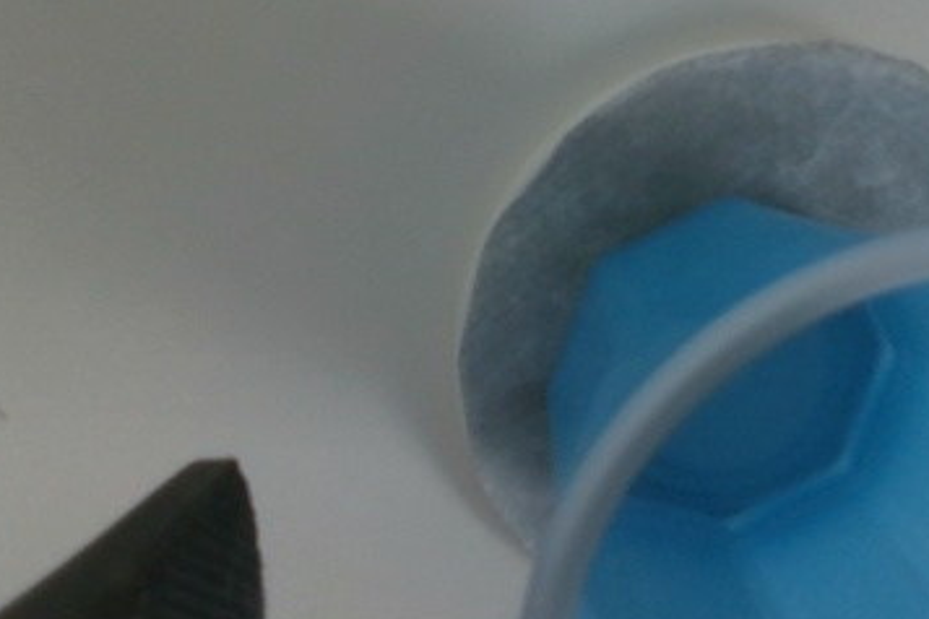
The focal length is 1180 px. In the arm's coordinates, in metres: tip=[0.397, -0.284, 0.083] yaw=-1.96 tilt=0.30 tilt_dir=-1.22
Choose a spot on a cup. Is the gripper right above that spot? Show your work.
Cup: pixel (745, 368)
Going straight down, the gripper lands at: (543, 410)
Offset right in the image ≈ 0.029 m
Offset up in the image ≈ 0.004 m
Image right, in the arm's axes = (cos(yaw), sin(yaw)) = (cos(-1.96), sin(-1.96)) = (-0.379, -0.925)
Image up, in the arm's axes = (-sin(yaw), cos(yaw)) = (0.925, -0.379)
Move = offset right × image right + offset up × image up = 0.029 × (-0.379, -0.925) + 0.004 × (0.925, -0.379) = (-0.007, -0.028) m
Target = tip + move = (0.397, -0.284) + (-0.007, -0.028) = (0.390, -0.312) m
Distance to move = √((-0.007)² + (-0.028)²) = 0.029 m
Lined up (within 0.02 m)? 0.029 ≥ 0.02, so no
